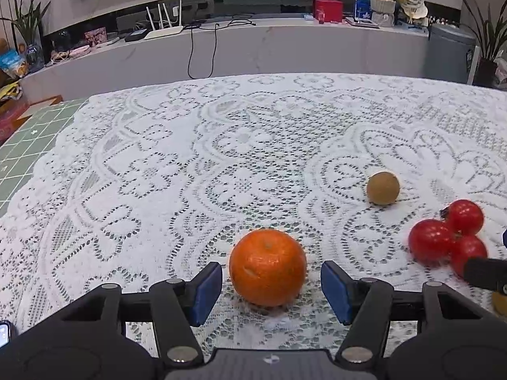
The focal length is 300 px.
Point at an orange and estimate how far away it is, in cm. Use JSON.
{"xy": [267, 268], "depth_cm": 15.0}
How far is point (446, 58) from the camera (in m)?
1.161
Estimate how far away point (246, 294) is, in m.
0.155
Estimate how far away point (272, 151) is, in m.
0.286
